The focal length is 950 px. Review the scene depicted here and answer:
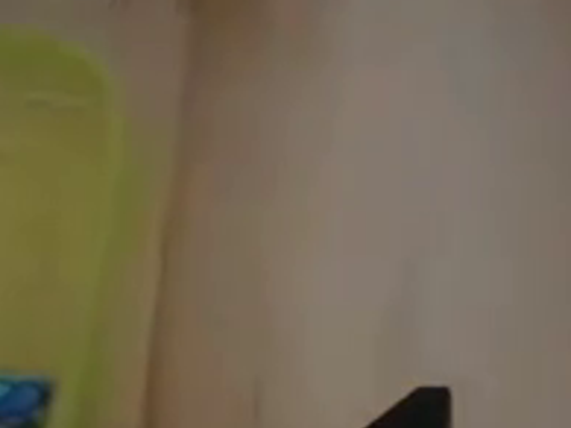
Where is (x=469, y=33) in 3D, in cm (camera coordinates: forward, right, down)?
(29.0, 5.7, -5.5)

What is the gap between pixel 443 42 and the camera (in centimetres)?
29.1

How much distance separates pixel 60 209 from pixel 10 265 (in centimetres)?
2.1

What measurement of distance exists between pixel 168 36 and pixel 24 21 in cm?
4.2

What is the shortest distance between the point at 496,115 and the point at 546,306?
2.35 inches

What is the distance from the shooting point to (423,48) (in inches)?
11.46

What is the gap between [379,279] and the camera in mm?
277

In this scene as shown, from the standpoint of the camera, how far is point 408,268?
0.277 m

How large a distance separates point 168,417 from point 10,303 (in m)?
0.055

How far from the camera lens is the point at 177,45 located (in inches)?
11.81

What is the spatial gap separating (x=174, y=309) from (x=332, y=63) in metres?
0.086

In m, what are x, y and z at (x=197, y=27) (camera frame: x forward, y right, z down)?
(0.301, -0.024, -0.055)

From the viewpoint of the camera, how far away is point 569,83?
28.3cm

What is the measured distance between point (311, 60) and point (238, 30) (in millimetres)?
24

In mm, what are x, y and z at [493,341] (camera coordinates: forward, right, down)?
(269, 60, 37)

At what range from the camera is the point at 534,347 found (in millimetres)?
267

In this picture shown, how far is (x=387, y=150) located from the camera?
0.936 feet

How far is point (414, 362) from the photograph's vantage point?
0.889 ft
